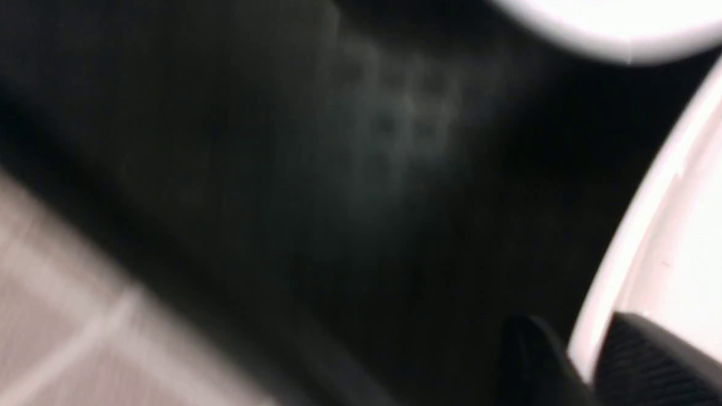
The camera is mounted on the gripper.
Give me the depth of pixel (179, 108). -> Seen from the camera, pixel (179, 108) lies at a depth of 4.6 inches.
Does pixel (126, 174) appear closer to the camera than pixel (608, 146) in this picture? Answer yes or no. -> Yes
how far behind pixel (23, 175), depth-wise, is pixel (470, 124)? -> From the viewpoint, pixel (470, 124) is farther than pixel (23, 175) by approximately 1.1 inches.
I want to know how far pixel (179, 108) is from pixel (101, 317). -> In the real scene, pixel (179, 108) and pixel (101, 317) are separated by 1.9 inches, point to point.
Could you estimate how far pixel (105, 361) is from the camera? -> The camera sees pixel (105, 361) at a depth of 4.9 inches.
What is the distance between the camera and pixel (101, 317)? -> The z-distance from the camera to pixel (101, 317) is 4.8 inches.
how far away is pixel (470, 124) from pixel (126, 174) -> From pixel (126, 174) to pixel (470, 124) it is 3.2 inches.
